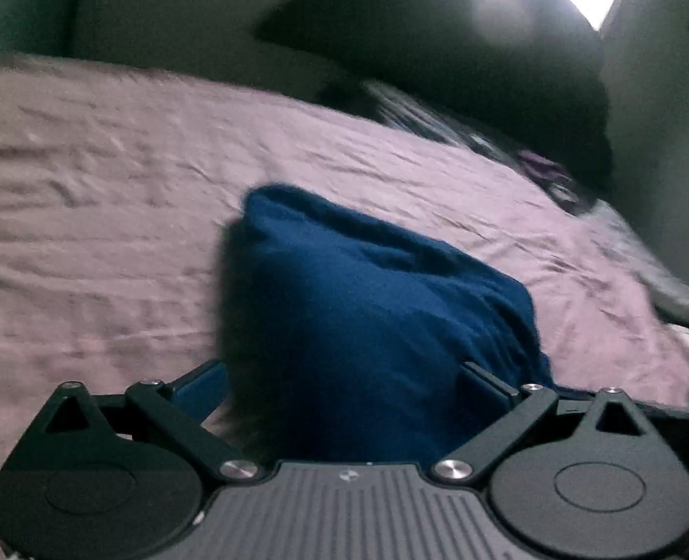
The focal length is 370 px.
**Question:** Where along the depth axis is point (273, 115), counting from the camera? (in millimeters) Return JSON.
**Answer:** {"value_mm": 444}

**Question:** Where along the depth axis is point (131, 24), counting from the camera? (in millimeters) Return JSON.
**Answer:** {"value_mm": 891}

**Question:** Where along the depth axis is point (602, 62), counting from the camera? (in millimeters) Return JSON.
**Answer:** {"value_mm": 1234}

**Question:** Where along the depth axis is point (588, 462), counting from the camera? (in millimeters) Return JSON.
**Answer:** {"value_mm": 52}

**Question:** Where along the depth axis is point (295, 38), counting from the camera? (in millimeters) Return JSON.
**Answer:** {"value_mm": 1091}

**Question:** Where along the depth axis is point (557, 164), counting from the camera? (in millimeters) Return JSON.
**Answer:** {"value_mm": 1044}

